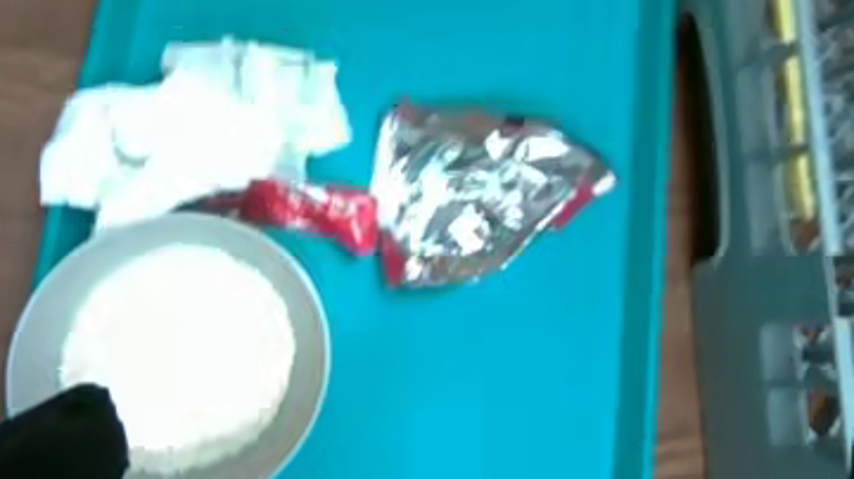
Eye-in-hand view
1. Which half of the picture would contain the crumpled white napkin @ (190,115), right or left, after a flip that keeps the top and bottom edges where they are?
right
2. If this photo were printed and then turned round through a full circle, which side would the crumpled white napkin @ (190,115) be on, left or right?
left
